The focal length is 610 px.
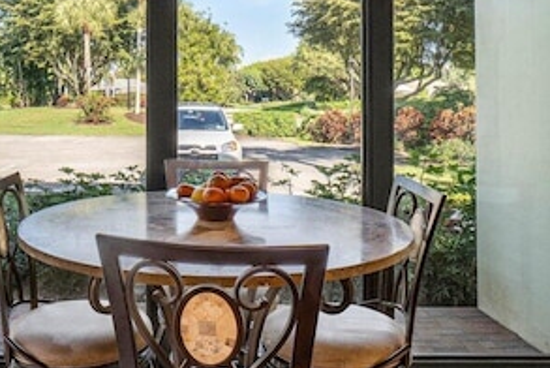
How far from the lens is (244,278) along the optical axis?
1.32 metres

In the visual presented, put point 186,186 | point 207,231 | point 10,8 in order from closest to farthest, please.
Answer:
point 207,231 → point 186,186 → point 10,8

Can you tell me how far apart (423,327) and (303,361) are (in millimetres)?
2098

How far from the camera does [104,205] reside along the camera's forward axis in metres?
2.34

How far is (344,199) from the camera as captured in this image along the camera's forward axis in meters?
3.14

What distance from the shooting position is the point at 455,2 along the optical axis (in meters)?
3.09

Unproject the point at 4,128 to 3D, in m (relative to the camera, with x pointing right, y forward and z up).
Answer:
(-1.35, 2.87, 0.27)

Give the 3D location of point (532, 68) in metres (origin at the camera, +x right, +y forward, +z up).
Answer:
(1.29, 3.25, 0.60)

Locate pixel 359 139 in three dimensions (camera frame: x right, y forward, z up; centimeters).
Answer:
(41, 311, 23)

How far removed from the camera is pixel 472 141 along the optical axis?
10.6 feet

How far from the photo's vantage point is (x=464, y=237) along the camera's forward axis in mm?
3338

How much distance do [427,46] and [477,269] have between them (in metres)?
1.18

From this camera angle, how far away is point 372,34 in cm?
302

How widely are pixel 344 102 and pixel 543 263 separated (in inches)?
52.2

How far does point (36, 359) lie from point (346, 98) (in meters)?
1.88

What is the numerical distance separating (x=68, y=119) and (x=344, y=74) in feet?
4.55

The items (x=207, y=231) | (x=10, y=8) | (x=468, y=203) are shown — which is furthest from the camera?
(x=468, y=203)

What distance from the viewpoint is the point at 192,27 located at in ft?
9.58

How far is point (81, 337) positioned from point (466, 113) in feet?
7.19

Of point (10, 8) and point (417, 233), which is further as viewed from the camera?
point (10, 8)

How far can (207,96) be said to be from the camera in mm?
2990

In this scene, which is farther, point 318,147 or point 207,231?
point 318,147

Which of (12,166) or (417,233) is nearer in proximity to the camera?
(417,233)
